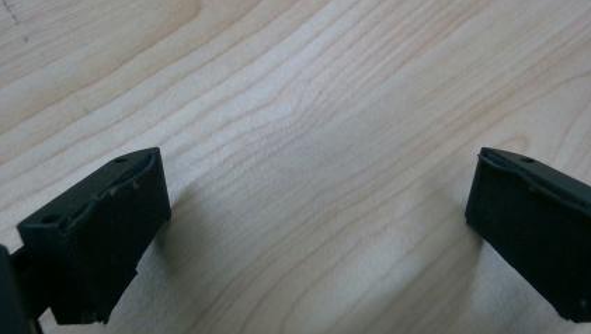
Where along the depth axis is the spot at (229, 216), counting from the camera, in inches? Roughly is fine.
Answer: 4 in
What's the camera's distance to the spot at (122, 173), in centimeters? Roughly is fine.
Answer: 7 cm
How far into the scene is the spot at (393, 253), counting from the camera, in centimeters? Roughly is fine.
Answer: 9 cm
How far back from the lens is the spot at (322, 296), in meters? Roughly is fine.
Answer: 0.09 m
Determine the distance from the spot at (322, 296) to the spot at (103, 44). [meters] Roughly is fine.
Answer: 0.13 m
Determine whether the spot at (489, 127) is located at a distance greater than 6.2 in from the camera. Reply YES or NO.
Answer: NO
